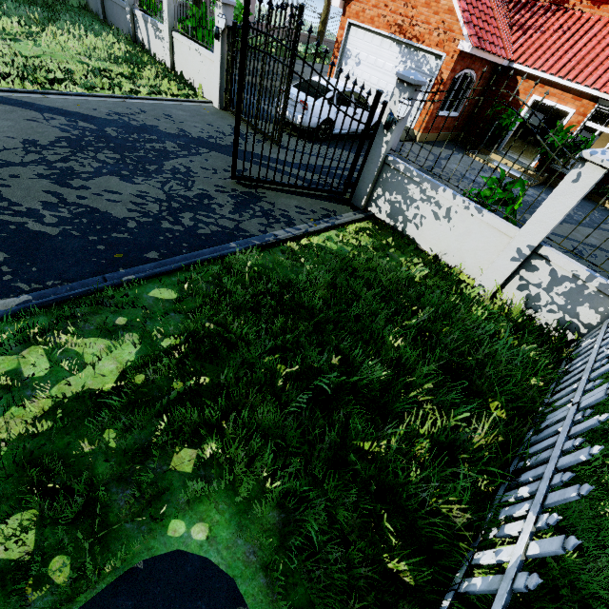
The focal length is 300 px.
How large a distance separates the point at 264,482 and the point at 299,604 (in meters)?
0.84

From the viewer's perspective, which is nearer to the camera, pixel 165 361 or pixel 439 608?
pixel 439 608

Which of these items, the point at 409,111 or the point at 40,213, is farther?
the point at 409,111

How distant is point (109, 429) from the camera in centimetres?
270

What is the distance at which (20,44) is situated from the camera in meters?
8.68

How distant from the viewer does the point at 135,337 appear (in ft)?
11.2

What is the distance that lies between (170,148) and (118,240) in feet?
11.7

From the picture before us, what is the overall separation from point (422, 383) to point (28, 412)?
3932 millimetres

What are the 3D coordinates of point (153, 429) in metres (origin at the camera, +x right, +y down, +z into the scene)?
(-1.37, 1.14, 2.78)

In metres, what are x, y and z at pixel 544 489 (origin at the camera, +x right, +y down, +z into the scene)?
(1.89, 1.46, 2.40)

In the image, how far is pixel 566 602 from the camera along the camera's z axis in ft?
7.71

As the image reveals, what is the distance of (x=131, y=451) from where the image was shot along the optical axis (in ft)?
8.59

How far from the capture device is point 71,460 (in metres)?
2.43

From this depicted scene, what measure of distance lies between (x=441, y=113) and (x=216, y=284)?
13.4 metres

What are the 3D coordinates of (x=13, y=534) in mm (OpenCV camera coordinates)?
(-2001, 1582, 2096)

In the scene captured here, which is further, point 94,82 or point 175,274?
point 94,82

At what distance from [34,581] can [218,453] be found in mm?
1317

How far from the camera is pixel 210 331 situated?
371 centimetres

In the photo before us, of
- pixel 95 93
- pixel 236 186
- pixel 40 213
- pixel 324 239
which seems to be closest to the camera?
pixel 40 213

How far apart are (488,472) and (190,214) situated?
18.1 feet

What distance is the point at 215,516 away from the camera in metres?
2.44

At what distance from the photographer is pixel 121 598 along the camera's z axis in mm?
2012

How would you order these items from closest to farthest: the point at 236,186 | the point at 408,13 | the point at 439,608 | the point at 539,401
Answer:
the point at 439,608
the point at 539,401
the point at 236,186
the point at 408,13
